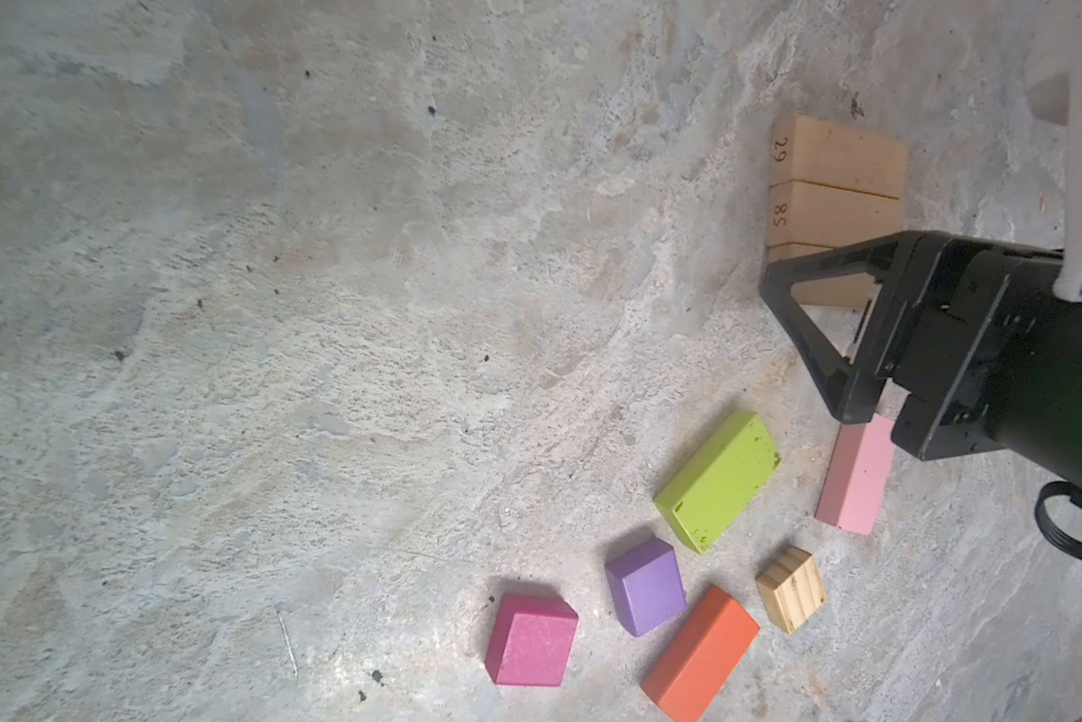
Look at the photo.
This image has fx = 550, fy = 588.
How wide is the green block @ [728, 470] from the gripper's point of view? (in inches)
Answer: 1.3 in
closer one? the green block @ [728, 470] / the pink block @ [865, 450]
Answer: the green block
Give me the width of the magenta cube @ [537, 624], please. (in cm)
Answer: 3.3 cm
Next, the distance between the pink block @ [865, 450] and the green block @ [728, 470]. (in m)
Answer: 0.094 m
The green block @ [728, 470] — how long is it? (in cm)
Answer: 6.3 cm
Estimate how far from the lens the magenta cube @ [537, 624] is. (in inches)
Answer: 8.6 in
